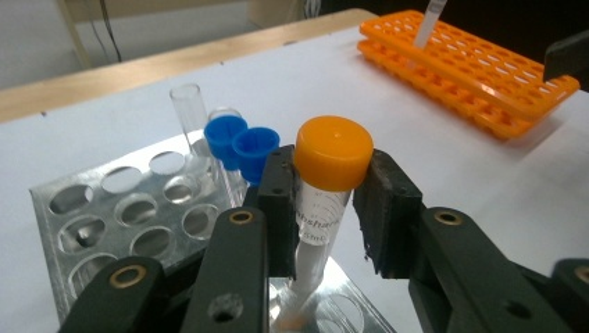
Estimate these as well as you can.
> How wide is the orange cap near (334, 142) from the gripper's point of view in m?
0.022 m
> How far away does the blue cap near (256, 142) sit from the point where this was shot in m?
0.107 m
